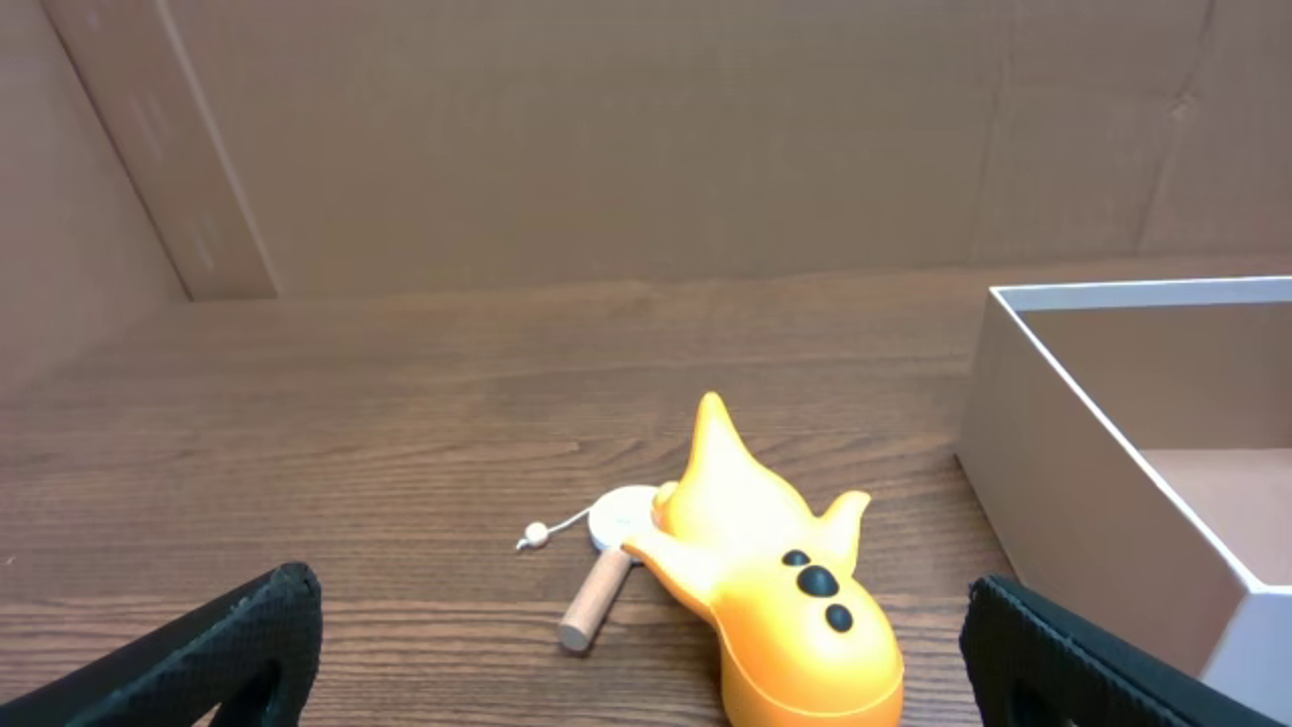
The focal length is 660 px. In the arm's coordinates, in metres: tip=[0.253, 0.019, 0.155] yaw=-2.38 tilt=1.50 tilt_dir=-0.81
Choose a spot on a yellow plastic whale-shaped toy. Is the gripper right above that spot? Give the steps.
Yellow plastic whale-shaped toy: at (751, 558)
Where the gripper would land: below the image
Gap right in the image ≈ 0.032 m
Gap up in the image ≈ 0.108 m
Image right, in the arm's axes = (cos(yaw), sin(yaw)) = (cos(-2.38), sin(-2.38)) = (-0.724, -0.690)
Image up, in the arm's axes = (-sin(yaw), cos(yaw)) = (0.690, -0.724)
Move = gap right × image right + gap up × image up = 0.032 × (-0.724, -0.690) + 0.108 × (0.690, -0.724) = (0.051, -0.100) m
New position = tip + move = (0.253, 0.019) + (0.051, -0.100) = (0.304, -0.081) m
Length of the move = √(0.051² + (-0.100)²) = 0.112 m
Lined up (within 0.02 m)? 0.112 ≥ 0.02, so no
